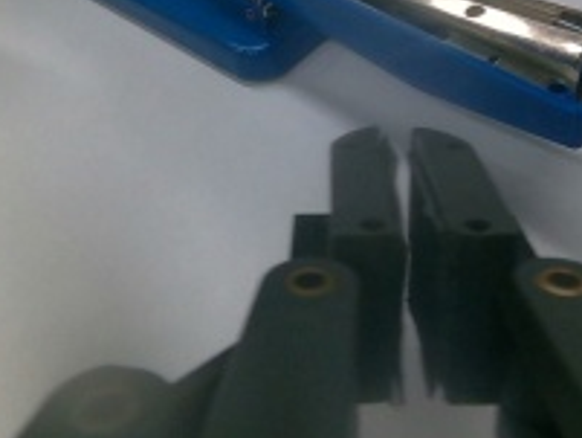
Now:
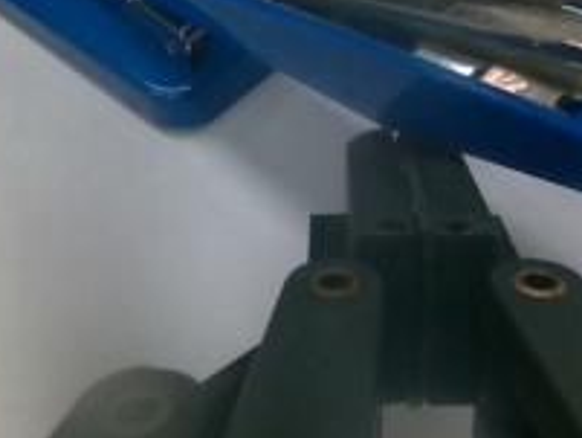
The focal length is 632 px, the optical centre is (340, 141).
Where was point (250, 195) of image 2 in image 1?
[319, 129]
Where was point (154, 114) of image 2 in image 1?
[237, 69]
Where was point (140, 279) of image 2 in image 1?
[234, 193]
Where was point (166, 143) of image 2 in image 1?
[247, 93]
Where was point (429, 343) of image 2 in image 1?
moved
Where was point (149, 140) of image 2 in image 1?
[233, 92]
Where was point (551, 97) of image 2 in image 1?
moved
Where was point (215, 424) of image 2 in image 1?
on the gripper
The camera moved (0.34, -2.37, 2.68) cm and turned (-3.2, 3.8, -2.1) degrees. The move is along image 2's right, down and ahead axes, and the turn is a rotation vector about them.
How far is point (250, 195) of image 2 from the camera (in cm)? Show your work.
Match in image 1: (319, 129)
Lens distortion: small
With the camera's turn undone = (319, 129) rotated by (3.2, -3.8, 2.1) degrees = (278, 92)
Parallax in y = 92 − 195 = -103 px
Pixels from centre = 92 − 141 = -49 px
Depth = (focal length × move down − pixels from centre × move ahead) / parallax = (632 × (-2.37) − (-49) × 2.68) / (-103) = (-1497.84 − (-131.32)) / (-103) = -1366.52 / (-103) = 13.3 cm
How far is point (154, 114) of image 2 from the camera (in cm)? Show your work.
Match in image 1: (237, 69)
Lens distortion: small
With the camera's turn undone = (237, 69) rotated by (3.2, -3.8, 2.1) degrees = (196, 27)
Parallax in y = 27 − 114 = -87 px
Pixels from centre = 27 − 141 = -114 px
Depth = (focal length × move down − pixels from centre × move ahead) / parallax = (632 × (-2.37) − (-114) × 2.68) / (-87) = (-1497.84 − (-305.52)) / (-87) = -1192.32 / (-87) = 13.7 cm
